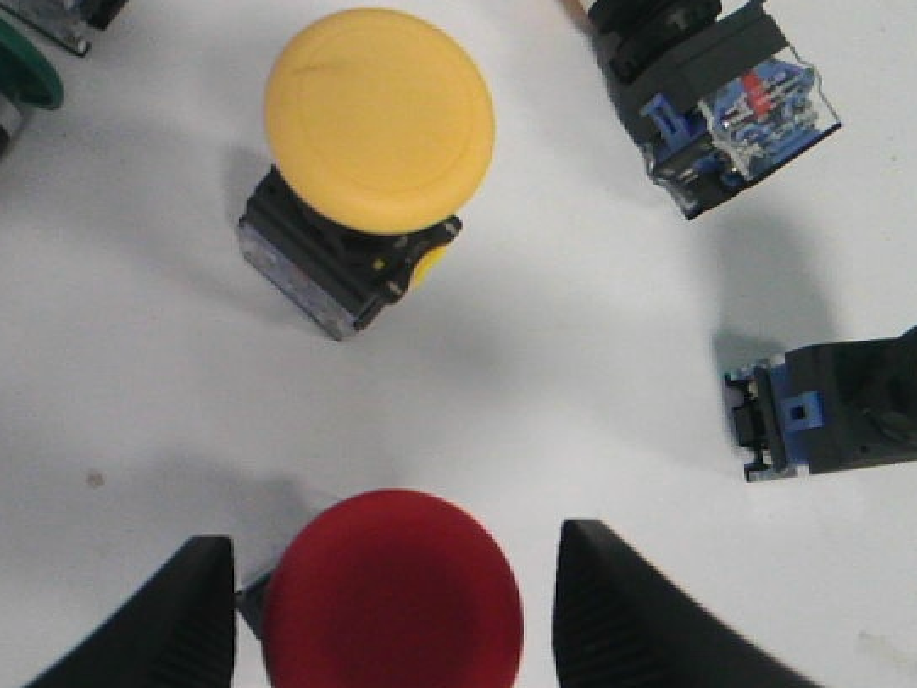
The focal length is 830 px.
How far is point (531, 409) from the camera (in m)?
0.214
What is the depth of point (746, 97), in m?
0.207
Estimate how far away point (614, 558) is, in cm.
10.3
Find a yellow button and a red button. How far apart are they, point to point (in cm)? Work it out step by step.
Yellow button: at (378, 119), depth: about 13.7 cm
Red button: at (394, 629), depth: about 12.2 cm
Gap in the image plane: about 7.9 cm
Depth gap = 13.7 - 12.2 = 1.5 cm
Straight-line distance = sqrt(gap in the image plane^2 + depth gap^2) = sqrt(7.9^2 + 1.5^2) = 8.0 cm
